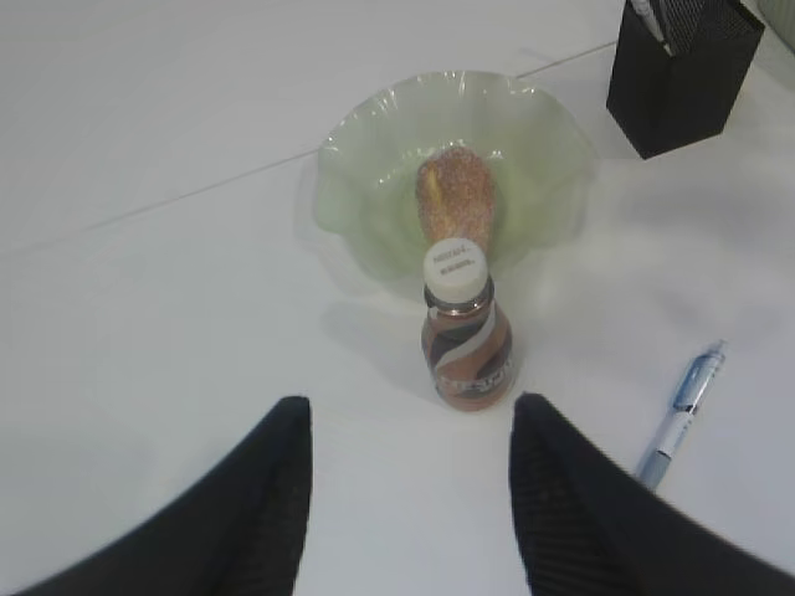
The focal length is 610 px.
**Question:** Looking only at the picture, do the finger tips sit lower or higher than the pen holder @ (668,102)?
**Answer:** Lower.

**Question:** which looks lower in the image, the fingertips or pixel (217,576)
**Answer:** Pixel (217,576).

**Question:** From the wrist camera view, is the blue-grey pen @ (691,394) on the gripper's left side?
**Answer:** Nope.

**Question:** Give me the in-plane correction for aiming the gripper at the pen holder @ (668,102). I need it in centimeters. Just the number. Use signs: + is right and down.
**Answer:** +20.0, -3.0

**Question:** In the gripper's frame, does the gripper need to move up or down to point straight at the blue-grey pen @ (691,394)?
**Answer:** down

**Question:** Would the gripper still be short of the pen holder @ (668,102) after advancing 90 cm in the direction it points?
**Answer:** Nope.

